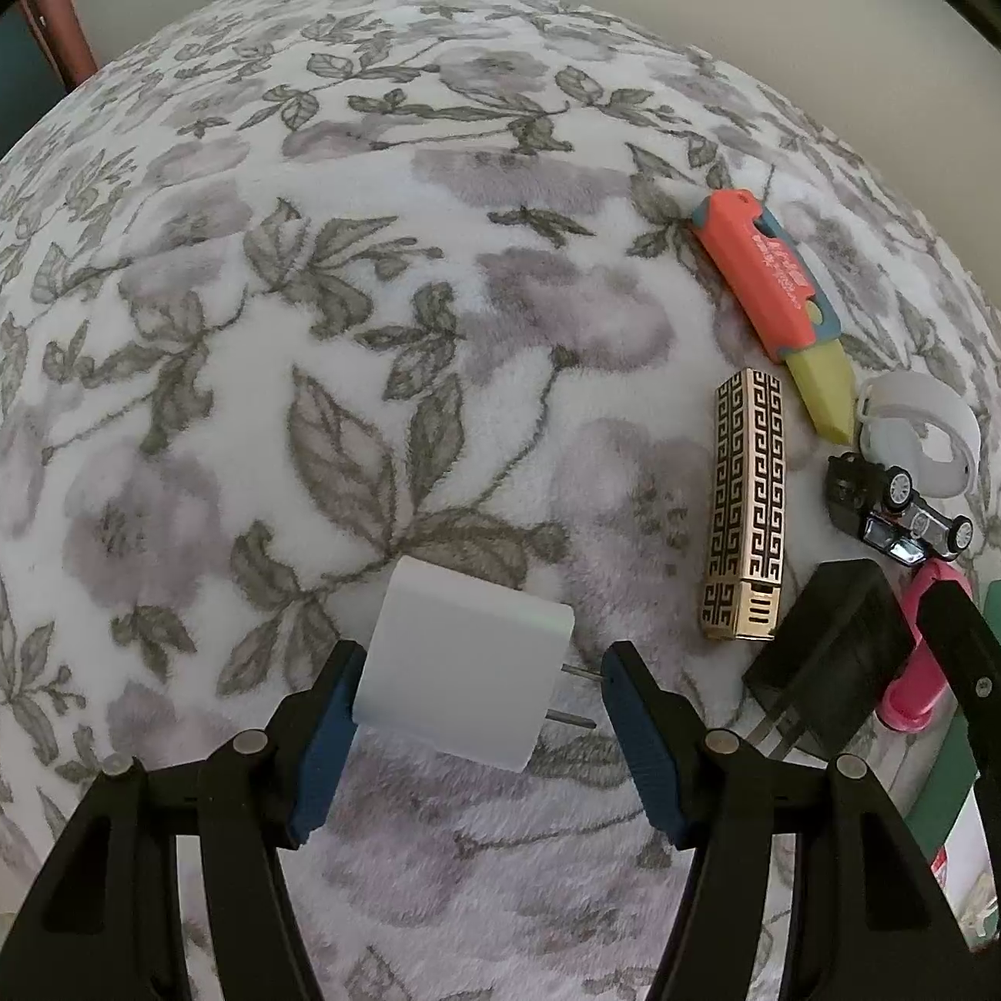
1. How wide is the white plug charger at <460, 667> from the gripper's point of view? Tell me briefly.
Approximately 0.04 m.
2. How much distance separates the camera from the white plug charger at <460, 667>? Tell me briefly.
Roughly 0.10 m from the viewpoint.
3. Not the pixel distance, the real one: how far is the floral blanket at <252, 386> from the black charger at <826, 655>? Tell me briefly.
Straight line: 0.19 m.
